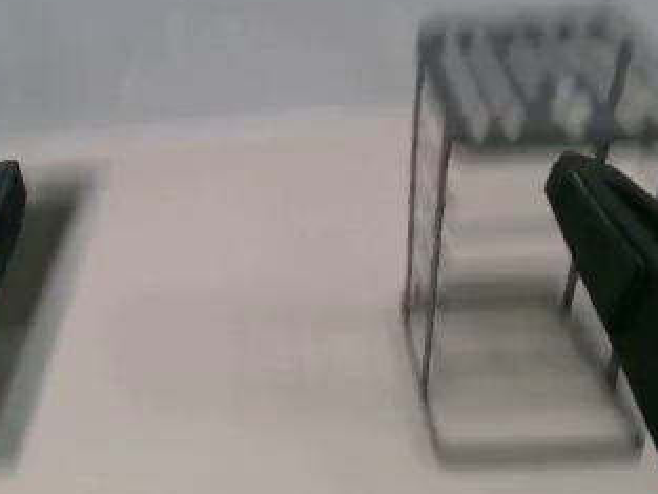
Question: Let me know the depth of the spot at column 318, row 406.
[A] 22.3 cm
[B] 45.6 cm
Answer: B

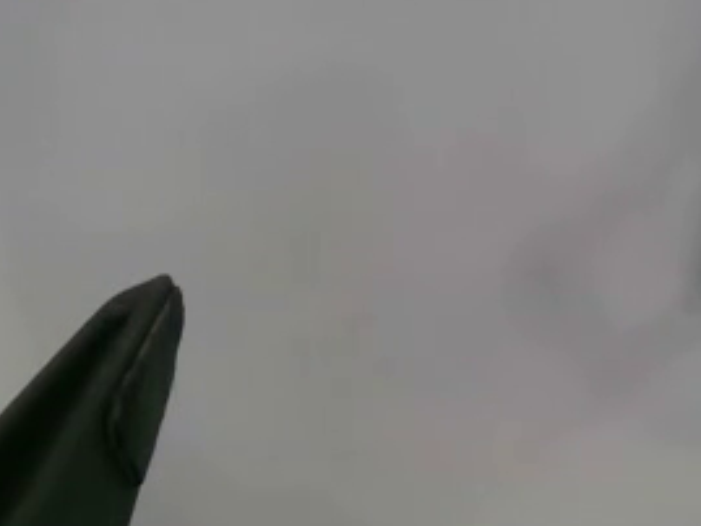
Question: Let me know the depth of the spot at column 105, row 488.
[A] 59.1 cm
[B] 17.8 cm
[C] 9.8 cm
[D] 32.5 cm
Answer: C

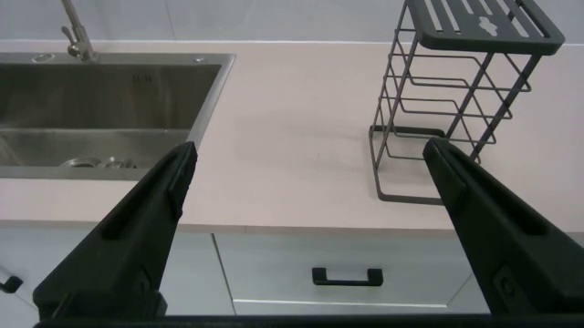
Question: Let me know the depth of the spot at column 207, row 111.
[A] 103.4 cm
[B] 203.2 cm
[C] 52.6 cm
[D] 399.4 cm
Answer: C

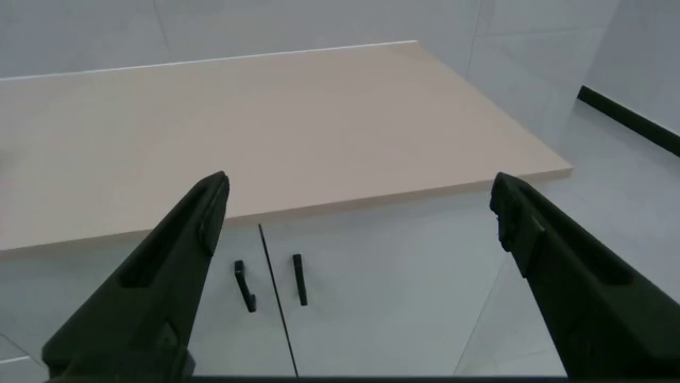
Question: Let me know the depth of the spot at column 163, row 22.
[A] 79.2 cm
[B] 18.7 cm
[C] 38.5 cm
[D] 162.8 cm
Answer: A

